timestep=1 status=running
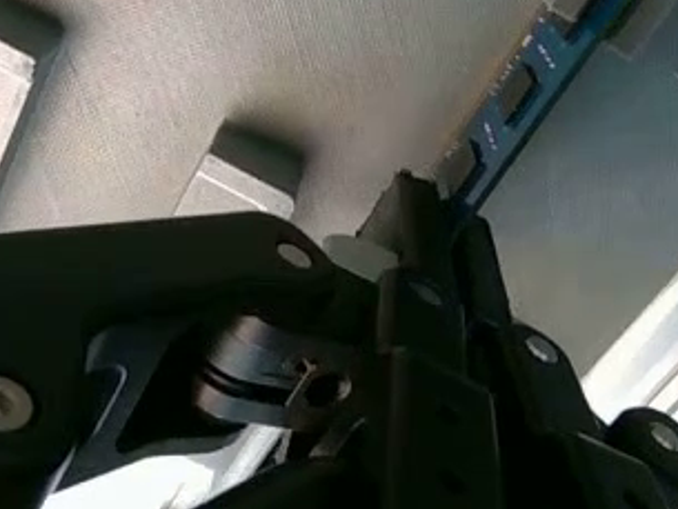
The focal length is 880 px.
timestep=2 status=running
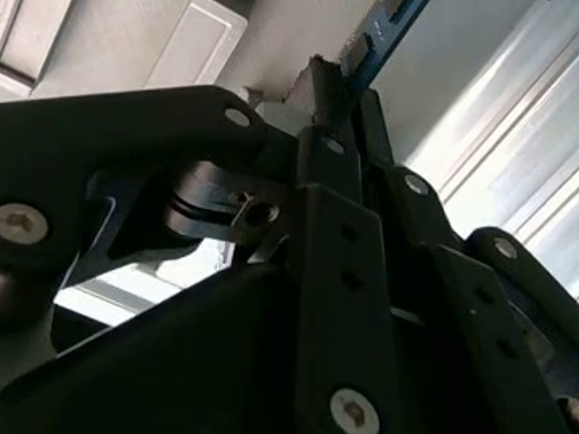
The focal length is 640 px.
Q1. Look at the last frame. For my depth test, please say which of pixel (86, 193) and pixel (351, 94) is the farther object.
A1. Pixel (351, 94)

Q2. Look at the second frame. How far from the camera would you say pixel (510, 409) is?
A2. Approx. 79 millimetres

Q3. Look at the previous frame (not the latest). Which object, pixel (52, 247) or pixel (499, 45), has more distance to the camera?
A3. Pixel (499, 45)

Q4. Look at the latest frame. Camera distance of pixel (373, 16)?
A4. Approx. 156 millimetres

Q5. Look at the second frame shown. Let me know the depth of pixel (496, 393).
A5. Approx. 80 millimetres

